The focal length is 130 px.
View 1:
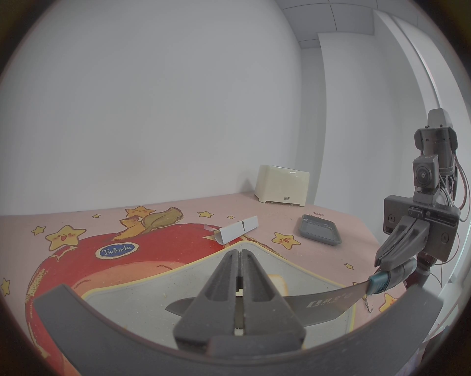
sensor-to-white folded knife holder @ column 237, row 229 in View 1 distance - 0.232 m
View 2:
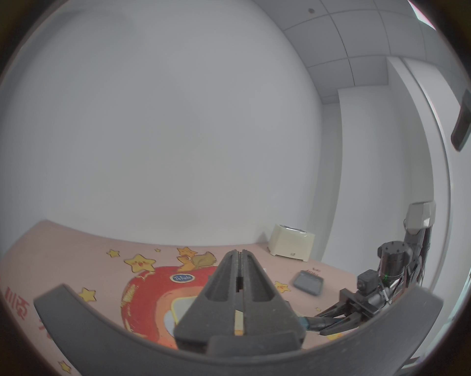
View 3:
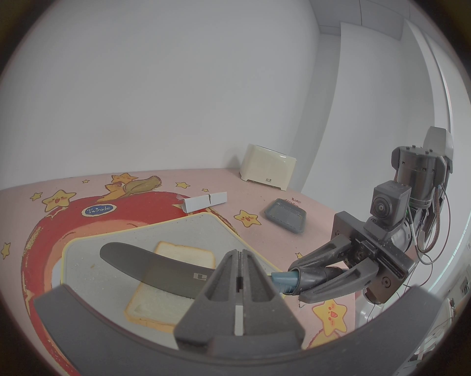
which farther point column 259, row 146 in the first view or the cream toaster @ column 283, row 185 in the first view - point column 259, row 146 in the first view
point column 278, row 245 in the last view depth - 0.222 m
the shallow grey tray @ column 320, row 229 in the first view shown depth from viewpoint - 0.291 m
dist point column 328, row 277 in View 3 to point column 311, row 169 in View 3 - 1.271 m
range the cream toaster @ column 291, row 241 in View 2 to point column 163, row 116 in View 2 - 0.781 m
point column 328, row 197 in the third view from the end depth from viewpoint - 1.071 m
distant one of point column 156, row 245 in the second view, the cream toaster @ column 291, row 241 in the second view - the cream toaster @ column 291, row 241 in the second view
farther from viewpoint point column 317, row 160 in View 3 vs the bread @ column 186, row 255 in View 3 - point column 317, row 160 in View 3
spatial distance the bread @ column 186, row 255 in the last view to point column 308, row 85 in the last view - 1.672 m
